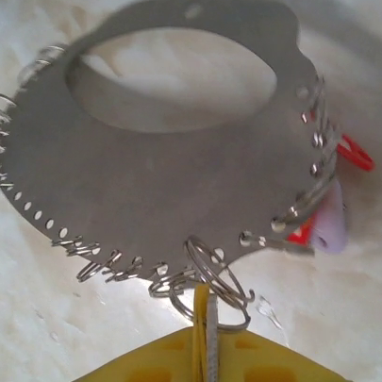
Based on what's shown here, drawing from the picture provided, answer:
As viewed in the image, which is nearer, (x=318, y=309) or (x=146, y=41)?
(x=318, y=309)

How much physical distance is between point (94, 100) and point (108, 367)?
15.4cm

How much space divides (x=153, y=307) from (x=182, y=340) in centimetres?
11.7

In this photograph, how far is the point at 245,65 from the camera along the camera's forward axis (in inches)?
6.74

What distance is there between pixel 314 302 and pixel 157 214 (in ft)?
0.30

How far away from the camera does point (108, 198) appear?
141 mm

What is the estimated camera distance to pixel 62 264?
20.9cm

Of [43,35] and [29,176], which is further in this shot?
[43,35]

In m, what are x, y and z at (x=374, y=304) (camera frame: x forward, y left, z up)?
(0.158, -0.082, -0.050)

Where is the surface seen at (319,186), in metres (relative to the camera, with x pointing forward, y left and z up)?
(0.103, -0.036, 0.001)

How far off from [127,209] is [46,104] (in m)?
0.09

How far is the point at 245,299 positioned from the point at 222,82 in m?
0.10

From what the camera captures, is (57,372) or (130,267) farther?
(57,372)

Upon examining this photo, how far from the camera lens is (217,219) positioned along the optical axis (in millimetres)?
112

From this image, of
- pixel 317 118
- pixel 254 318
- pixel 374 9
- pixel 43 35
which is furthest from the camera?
pixel 43 35

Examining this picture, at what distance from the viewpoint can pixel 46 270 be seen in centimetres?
21.3

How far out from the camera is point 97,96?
0.20 meters

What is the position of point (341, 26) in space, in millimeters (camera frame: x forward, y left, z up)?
(157, -65, 71)

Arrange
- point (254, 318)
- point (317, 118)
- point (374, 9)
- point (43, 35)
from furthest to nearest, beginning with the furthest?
1. point (43, 35)
2. point (254, 318)
3. point (374, 9)
4. point (317, 118)

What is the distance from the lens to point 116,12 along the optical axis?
19.1cm

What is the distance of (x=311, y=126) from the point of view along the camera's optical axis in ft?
0.37

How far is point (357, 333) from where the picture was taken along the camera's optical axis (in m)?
0.16
